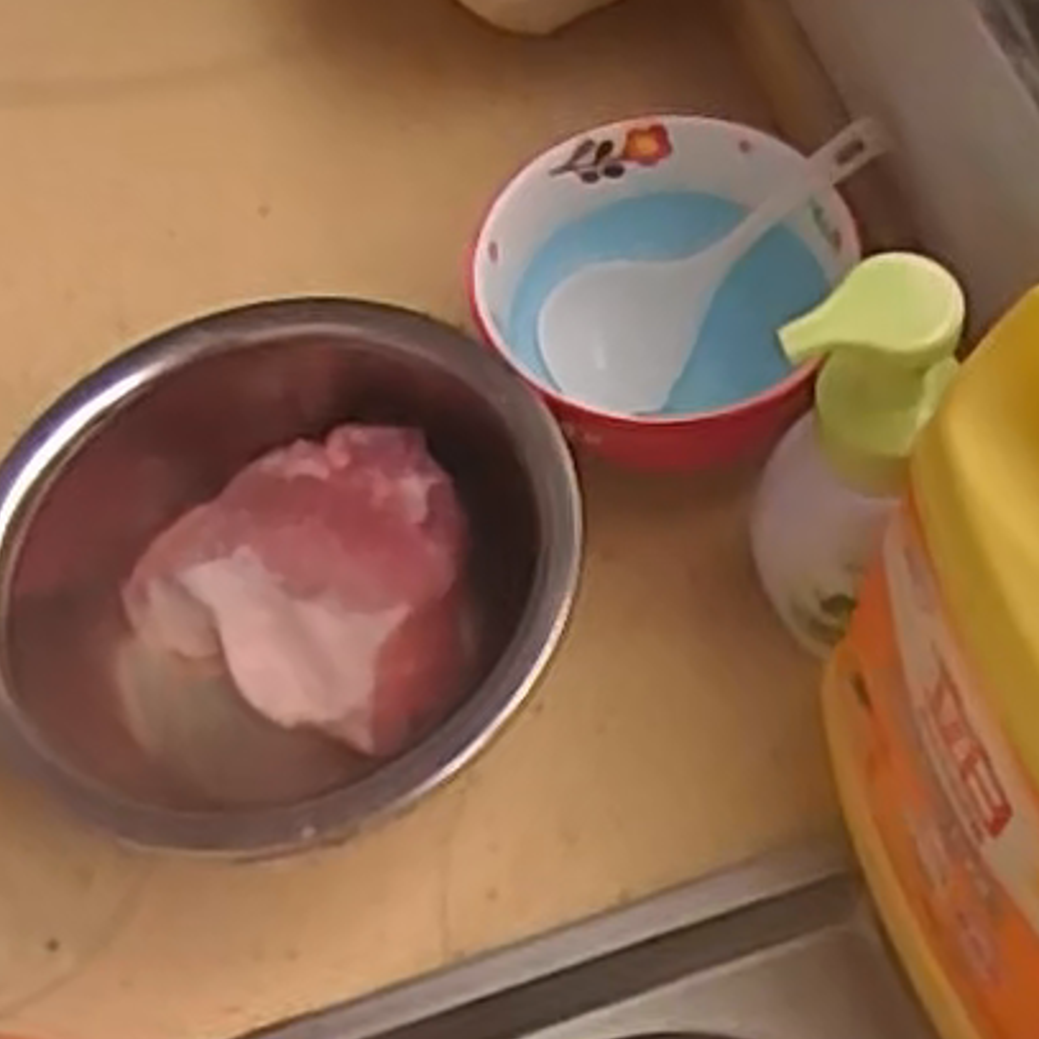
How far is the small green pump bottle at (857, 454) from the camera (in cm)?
54.0
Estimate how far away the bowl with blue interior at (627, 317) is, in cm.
64.7
